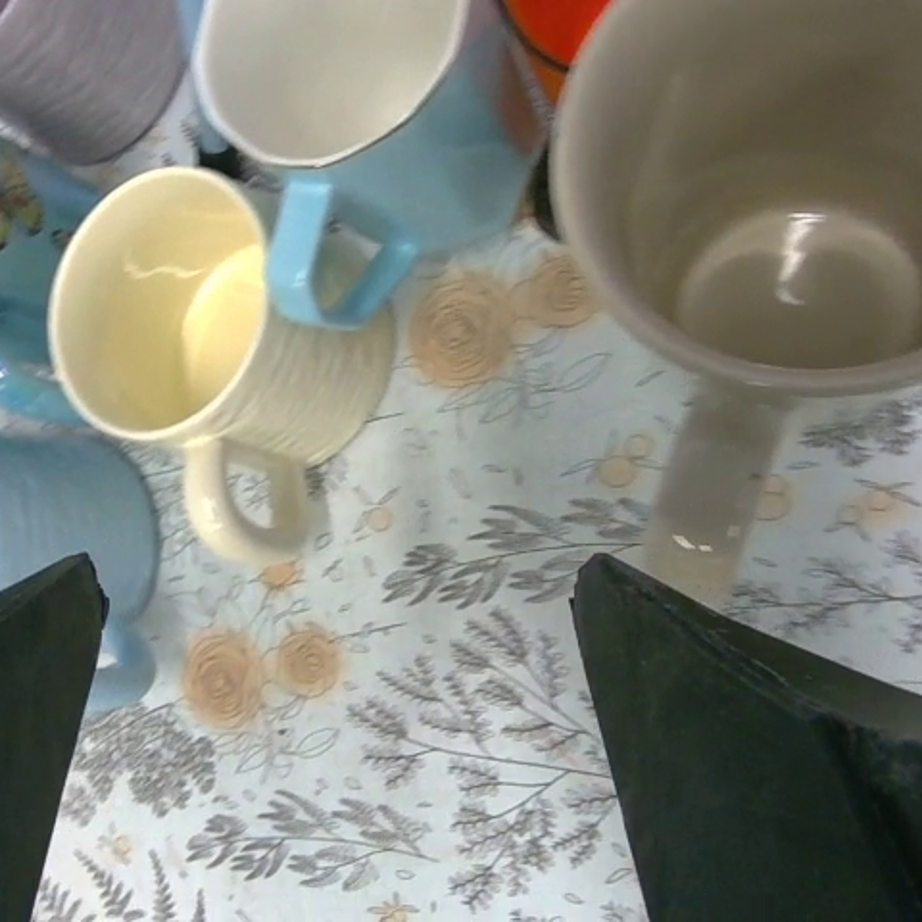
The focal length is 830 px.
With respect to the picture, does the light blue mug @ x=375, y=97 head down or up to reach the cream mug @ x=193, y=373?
down
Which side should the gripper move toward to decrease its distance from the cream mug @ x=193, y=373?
left
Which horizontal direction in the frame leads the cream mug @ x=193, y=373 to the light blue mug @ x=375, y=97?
right
